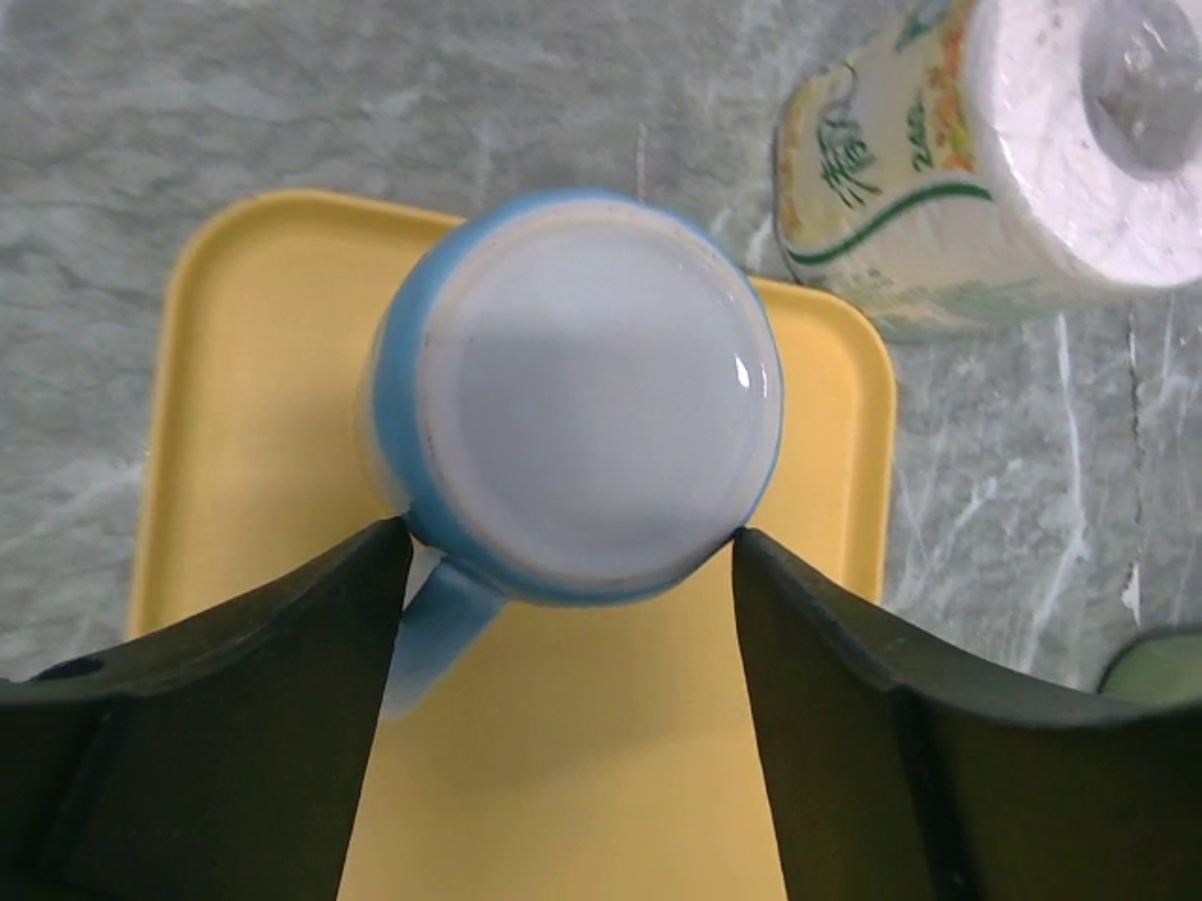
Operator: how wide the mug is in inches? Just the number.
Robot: 3.0
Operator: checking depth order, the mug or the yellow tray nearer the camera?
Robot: mug
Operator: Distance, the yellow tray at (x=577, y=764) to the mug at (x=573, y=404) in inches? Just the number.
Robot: 5.7
